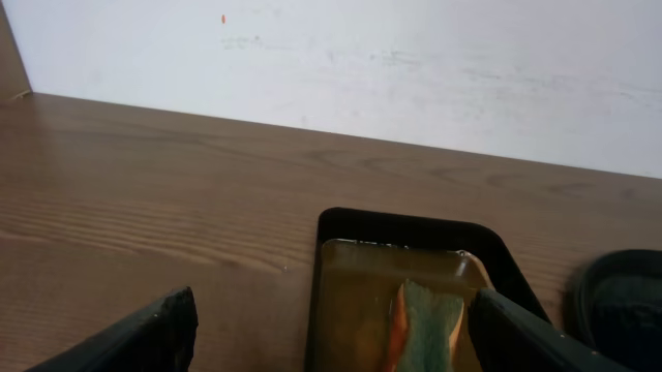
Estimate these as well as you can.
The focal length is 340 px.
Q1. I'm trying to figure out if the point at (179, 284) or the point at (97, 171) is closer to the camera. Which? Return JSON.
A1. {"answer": "point at (179, 284)"}

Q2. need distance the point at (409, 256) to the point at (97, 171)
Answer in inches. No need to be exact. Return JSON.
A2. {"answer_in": 15}

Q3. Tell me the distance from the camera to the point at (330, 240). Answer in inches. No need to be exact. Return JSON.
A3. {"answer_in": 14}

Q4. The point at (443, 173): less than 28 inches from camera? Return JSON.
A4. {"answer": true}

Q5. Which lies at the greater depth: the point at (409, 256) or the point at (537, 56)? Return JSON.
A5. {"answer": "point at (537, 56)"}

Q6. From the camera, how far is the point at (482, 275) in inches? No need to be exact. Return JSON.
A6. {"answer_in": 13}

